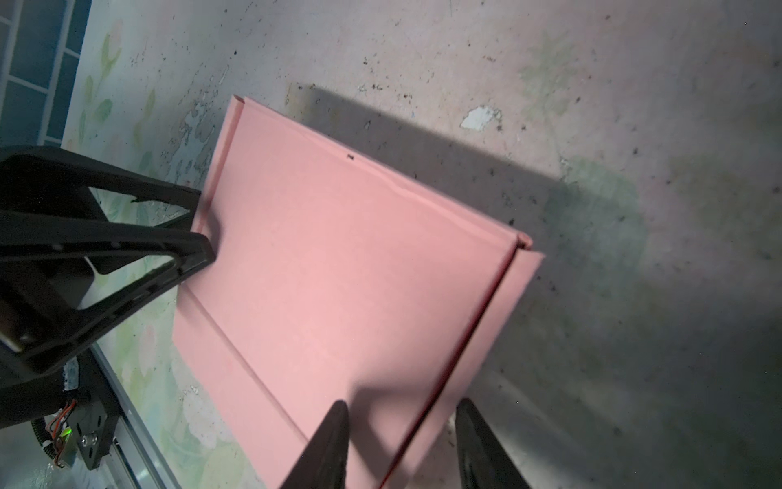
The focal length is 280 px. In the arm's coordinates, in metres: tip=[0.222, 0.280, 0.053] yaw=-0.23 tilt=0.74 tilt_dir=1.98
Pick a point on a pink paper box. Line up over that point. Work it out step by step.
Pink paper box: pixel (356, 294)
Going straight down, the gripper lands at: (394, 414)
Gap right in the picture ≈ -0.013 m
Gap up in the picture ≈ 0.037 m
Picture right, in the arm's axes = (cos(yaw), sin(yaw)) = (cos(-0.23), sin(-0.23)) = (0.974, -0.228)
Picture up, in the arm's axes = (-sin(yaw), cos(yaw)) = (0.228, 0.974)
Move = gap right × picture right + gap up × picture up = -0.013 × (0.974, -0.228) + 0.037 × (0.228, 0.974) = (-0.004, 0.039) m
New position = tip + move = (0.222, 0.280) + (-0.004, 0.039) = (0.218, 0.319) m
Length of the move = √((-0.004)² + 0.039²) = 0.039 m
Lined up already (within 0.02 m)? 0.039 ≥ 0.02, so no
